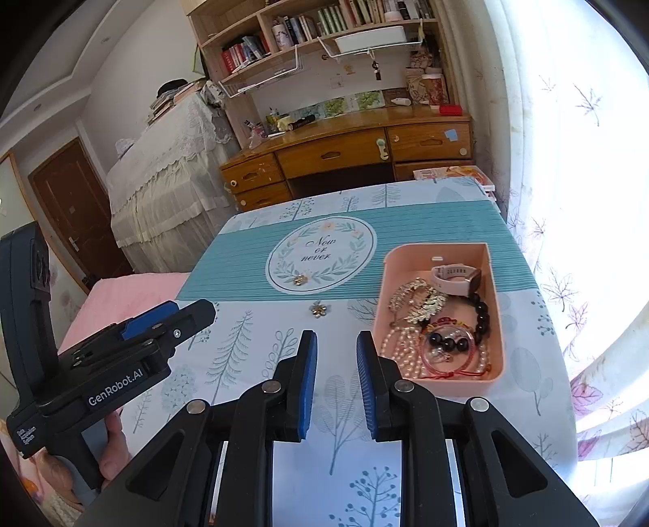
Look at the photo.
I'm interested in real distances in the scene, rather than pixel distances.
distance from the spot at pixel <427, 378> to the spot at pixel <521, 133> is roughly 62.8cm
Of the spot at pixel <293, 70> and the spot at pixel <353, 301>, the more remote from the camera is the spot at pixel <293, 70>.
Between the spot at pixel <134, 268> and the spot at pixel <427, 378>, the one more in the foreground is the spot at pixel <427, 378>.
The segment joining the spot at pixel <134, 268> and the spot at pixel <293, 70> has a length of 216.0cm.
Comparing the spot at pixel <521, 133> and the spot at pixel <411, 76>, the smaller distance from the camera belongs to the spot at pixel <521, 133>.
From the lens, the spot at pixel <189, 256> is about 144.7cm away.
